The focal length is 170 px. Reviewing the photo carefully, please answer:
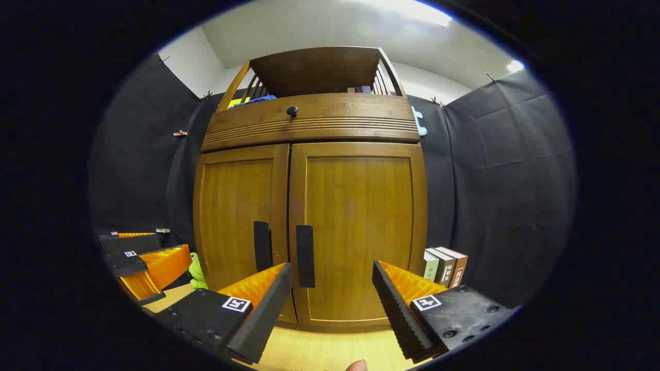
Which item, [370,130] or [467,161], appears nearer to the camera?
[370,130]

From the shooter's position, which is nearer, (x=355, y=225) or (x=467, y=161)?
(x=355, y=225)

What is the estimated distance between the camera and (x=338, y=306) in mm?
286

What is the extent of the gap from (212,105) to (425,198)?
1.349m

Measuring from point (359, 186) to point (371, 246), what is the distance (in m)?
0.136

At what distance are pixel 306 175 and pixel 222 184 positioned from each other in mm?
212

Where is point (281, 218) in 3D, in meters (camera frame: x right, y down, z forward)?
(-0.099, 0.065, 0.315)

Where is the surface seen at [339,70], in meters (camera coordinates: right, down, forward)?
(0.037, -0.627, 0.581)

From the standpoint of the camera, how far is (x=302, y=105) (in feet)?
1.138

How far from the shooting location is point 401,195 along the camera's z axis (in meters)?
0.303

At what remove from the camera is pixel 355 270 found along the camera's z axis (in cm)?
29.4

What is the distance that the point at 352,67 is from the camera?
548mm

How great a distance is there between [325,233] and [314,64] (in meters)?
0.768

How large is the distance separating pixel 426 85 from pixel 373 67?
3.388 ft

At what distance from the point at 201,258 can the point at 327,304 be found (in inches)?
14.16

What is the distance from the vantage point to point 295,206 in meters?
0.316

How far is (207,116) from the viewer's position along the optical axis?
30.87 inches

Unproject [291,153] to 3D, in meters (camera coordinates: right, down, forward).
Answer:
(-0.087, -0.089, 0.344)

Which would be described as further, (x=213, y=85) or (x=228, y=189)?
(x=213, y=85)

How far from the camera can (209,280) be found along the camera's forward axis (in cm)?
30.7

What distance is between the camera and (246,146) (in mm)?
347

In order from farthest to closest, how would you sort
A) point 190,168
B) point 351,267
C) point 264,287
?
point 190,168, point 351,267, point 264,287

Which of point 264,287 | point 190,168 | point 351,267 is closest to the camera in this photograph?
point 264,287
